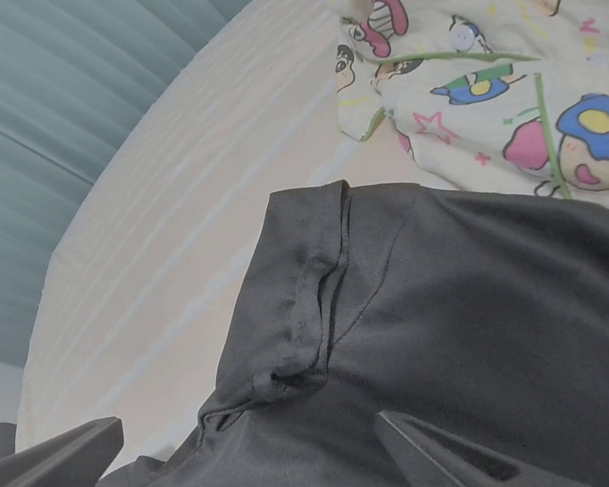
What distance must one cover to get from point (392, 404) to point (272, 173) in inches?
7.49

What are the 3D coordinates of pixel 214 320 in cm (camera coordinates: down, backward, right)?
(5.5, -18.5, -6.4)

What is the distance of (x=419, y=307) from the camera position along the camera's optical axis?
117 mm

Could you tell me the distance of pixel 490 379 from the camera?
88 mm

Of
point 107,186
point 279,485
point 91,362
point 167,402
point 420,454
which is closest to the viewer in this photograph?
point 420,454

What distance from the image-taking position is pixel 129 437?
16.7cm

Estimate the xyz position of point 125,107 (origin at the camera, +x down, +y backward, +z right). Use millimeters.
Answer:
(-648, -1028, -765)

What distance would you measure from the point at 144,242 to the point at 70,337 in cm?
25.0

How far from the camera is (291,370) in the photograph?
125 millimetres

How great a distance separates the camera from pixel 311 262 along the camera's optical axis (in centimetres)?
15.4

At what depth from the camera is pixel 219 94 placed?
0.42 m

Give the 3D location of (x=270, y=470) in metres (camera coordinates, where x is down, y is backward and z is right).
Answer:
(0.104, -0.102, -0.011)

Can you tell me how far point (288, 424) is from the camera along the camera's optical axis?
111 millimetres

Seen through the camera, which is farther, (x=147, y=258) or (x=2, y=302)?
(x=2, y=302)

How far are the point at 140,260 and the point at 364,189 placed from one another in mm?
273

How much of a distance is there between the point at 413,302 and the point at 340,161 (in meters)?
0.12

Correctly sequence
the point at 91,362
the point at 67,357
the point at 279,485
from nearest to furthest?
the point at 279,485
the point at 91,362
the point at 67,357

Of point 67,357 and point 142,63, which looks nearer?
point 67,357

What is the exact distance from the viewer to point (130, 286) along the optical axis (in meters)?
0.28

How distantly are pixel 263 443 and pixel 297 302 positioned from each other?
0.07 metres

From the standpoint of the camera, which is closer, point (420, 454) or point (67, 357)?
point (420, 454)

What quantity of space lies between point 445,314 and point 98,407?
0.33 m

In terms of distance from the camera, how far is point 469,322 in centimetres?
10.2
